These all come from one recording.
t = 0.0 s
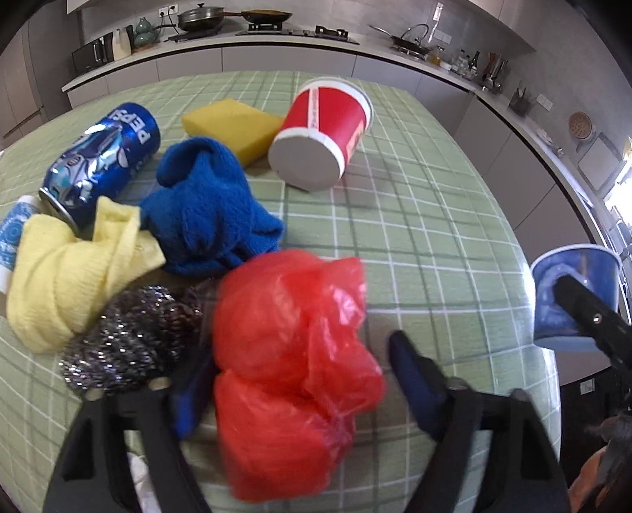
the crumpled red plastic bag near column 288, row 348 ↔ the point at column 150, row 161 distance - 21.8 centimeters
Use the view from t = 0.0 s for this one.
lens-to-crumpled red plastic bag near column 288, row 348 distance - 7.1 centimeters
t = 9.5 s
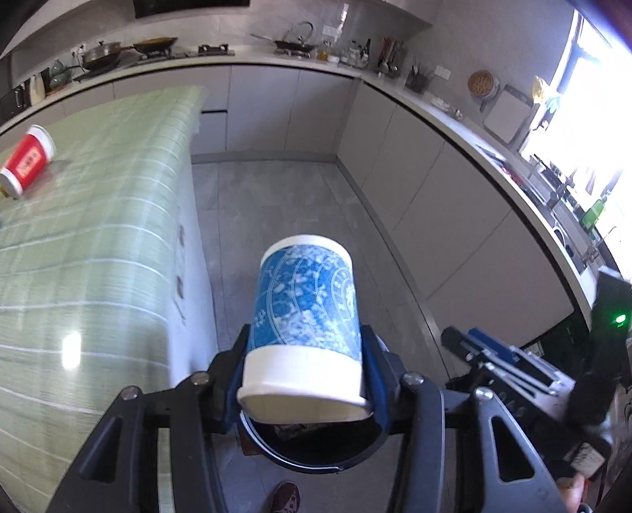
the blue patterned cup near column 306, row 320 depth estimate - 8.7 centimeters
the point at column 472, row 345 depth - 15.1 centimeters
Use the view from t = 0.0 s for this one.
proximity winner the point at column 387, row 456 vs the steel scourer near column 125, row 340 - the steel scourer near column 125, row 340
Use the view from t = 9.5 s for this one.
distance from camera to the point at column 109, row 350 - 9.7 centimeters
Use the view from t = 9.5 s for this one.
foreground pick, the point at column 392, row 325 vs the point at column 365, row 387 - the point at column 365, row 387
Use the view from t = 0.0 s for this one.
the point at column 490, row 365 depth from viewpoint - 12.6 centimeters
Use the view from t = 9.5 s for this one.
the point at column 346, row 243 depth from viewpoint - 142.2 centimeters
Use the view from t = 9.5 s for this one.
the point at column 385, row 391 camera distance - 7.0 centimeters
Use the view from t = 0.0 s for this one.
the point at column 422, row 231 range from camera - 17.9 centimeters
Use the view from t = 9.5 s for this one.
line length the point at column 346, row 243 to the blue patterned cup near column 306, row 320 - 135.0 centimeters
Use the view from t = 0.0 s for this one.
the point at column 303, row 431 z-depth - 6.3 centimeters
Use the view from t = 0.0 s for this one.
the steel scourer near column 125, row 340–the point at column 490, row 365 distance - 20.3 centimeters
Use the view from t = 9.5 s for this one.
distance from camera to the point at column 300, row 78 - 131.1 centimeters
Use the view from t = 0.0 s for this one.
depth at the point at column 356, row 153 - 22.2 centimeters
